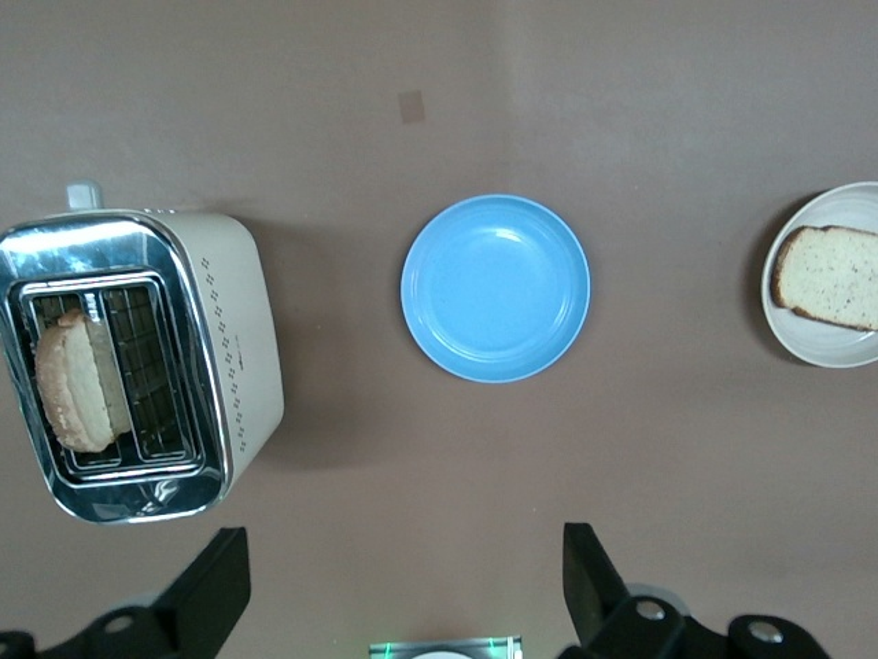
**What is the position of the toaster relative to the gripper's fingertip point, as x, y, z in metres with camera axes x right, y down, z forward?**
(-0.190, -0.102, 0.226)

